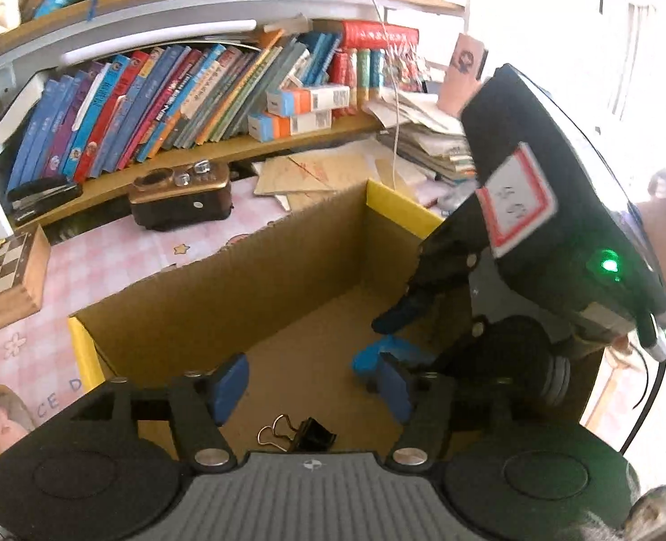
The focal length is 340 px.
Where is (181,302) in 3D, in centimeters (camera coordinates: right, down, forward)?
(-9.4, 2.0, 19.4)

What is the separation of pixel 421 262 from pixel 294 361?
133 mm

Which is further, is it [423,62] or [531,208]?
[423,62]

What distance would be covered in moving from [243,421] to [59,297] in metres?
0.278

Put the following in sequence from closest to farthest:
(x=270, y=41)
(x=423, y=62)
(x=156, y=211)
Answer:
1. (x=156, y=211)
2. (x=270, y=41)
3. (x=423, y=62)

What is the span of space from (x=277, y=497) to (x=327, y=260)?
0.232m

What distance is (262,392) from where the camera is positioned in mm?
245

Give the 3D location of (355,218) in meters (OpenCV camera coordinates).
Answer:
(0.019, -0.042, 0.271)

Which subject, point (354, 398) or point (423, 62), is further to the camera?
point (423, 62)

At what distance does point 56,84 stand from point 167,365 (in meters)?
0.457

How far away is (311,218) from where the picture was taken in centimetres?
23.8

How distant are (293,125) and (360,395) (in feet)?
1.506

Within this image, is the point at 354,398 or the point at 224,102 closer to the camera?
the point at 354,398

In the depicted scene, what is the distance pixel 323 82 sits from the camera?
22.37 inches

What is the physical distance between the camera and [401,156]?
1.864 feet

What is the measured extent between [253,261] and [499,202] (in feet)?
0.565

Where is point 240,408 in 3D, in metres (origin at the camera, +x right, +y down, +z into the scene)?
(-0.069, 0.104, 0.233)

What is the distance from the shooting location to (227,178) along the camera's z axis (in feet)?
1.317

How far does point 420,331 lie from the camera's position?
0.278m

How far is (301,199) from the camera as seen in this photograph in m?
0.452

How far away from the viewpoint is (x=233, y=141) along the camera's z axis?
531 millimetres

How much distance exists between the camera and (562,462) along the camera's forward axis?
50mm

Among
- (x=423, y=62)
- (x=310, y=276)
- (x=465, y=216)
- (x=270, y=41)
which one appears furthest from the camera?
(x=423, y=62)
